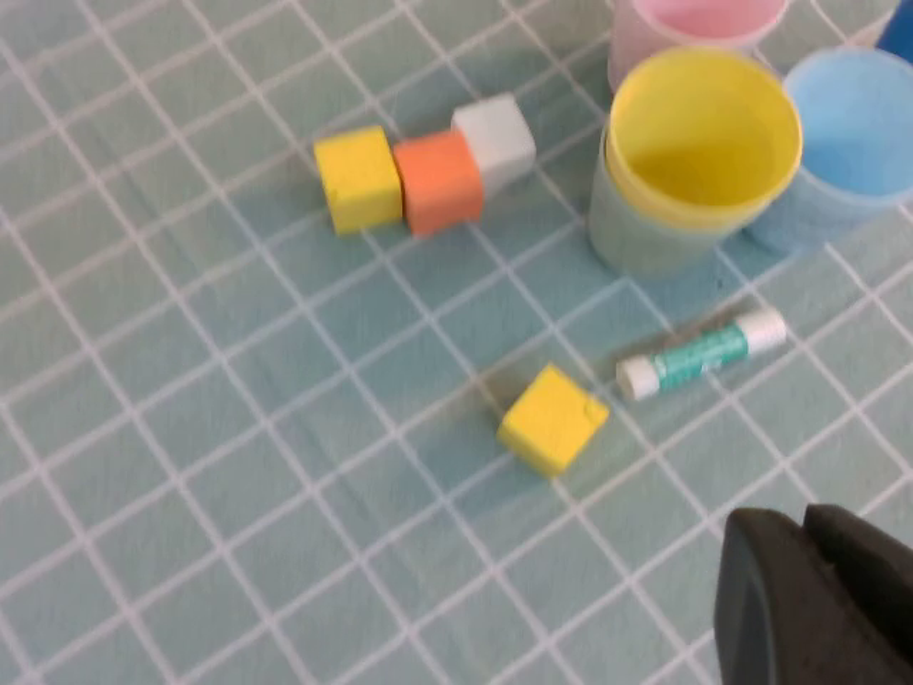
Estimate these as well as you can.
Does the yellow cup at 705,127 have a width larger than 4cm? (Y/N)
=> Y
Please give distance of the pink cup at 648,27 from the yellow cup at 705,127.
=> 5.2cm
How much distance separates the camera from the yellow cup at 705,127?
=> 39.6cm
